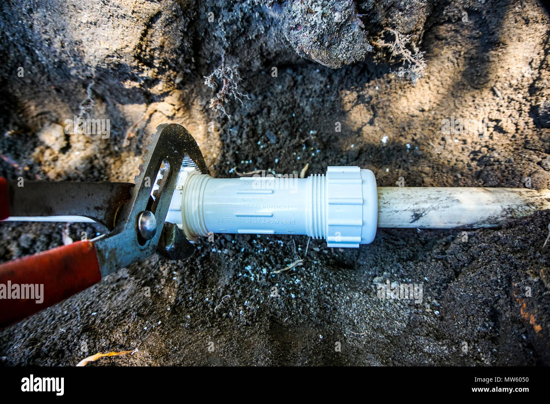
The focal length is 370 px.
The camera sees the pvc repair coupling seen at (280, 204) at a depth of 0.223 m.
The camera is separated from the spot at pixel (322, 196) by 0.219 m.
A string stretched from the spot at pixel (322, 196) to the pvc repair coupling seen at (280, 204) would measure 0.026 m.
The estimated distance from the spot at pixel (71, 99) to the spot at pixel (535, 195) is 0.319 m.
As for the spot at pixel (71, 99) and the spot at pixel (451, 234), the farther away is the spot at pixel (71, 99).
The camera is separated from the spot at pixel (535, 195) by 0.218 m.
